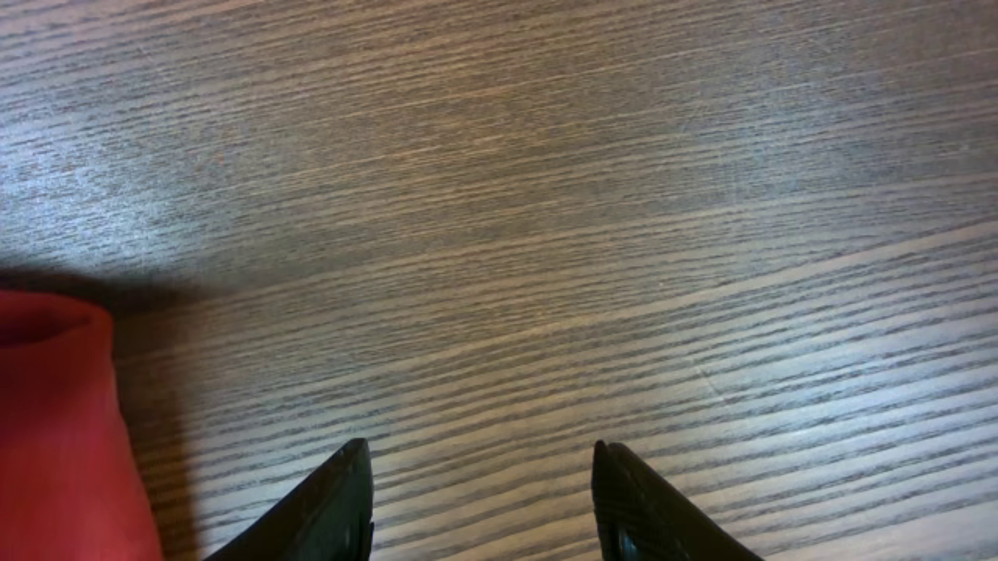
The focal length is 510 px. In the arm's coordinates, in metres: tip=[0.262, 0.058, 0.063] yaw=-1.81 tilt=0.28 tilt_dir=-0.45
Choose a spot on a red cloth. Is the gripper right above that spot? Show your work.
Red cloth: pixel (74, 504)
Going straight down, the gripper lands at: (481, 348)
Error right in the image ≈ -0.115 m
Error up in the image ≈ -0.035 m
Image right, in the arm's axes = (cos(yaw), sin(yaw)) = (cos(-1.81), sin(-1.81)) = (-0.237, -0.972)
Image up, in the arm's axes = (-sin(yaw), cos(yaw)) = (0.972, -0.237)
Move = error right × image right + error up × image up = -0.115 × (-0.237, -0.972) + (-0.035) × (0.972, -0.237) = (-0.007, 0.120) m
New position = tip + move = (0.262, 0.058) + (-0.007, 0.120) = (0.255, 0.178) m
Distance to move = √((-0.007)² + 0.120²) = 0.120 m
Lined up (within 0.02 m)? 0.120 ≥ 0.02, so no
